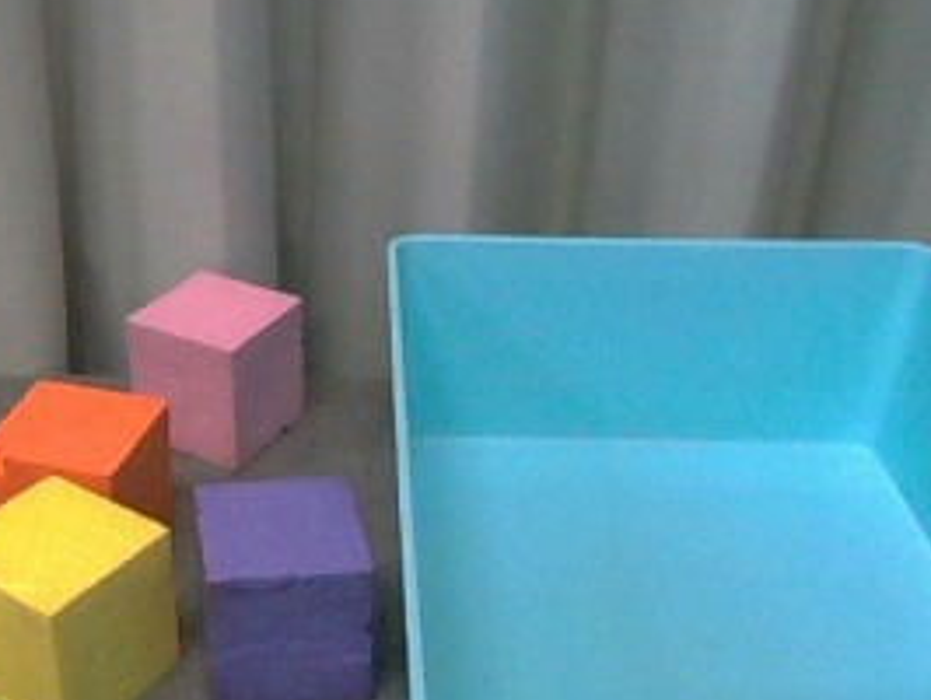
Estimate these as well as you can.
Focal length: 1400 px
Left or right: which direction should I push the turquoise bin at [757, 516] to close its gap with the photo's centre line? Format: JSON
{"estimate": "left"}
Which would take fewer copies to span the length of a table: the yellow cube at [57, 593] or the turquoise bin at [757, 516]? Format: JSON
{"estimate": "the turquoise bin"}
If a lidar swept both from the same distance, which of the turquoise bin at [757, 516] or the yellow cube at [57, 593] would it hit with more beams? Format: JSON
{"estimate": "the turquoise bin"}
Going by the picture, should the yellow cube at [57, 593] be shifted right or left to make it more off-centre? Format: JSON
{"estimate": "left"}
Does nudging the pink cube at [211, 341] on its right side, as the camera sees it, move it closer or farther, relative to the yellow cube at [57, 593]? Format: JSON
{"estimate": "closer"}
